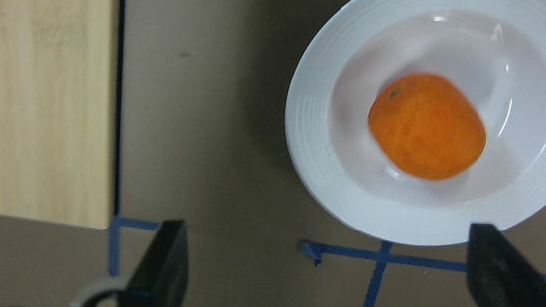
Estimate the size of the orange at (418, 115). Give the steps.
True size ≈ 7.1 cm
Opposite edges: (396, 82), (457, 173)
Apparent size = √((457 - 396)² + (173 - 82)²) = 110 px
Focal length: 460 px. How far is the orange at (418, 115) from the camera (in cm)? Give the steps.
Depth = focal length · true size / apparent size = 460 · 7.1 / 110 = 29.7 cm
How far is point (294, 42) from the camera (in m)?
0.34
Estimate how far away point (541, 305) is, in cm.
10.8
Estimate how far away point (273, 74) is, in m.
0.35
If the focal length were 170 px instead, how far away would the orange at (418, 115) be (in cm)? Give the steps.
Depth = focal length · true size / apparent size = 170 · 7.1 / 110 = 11.0 cm
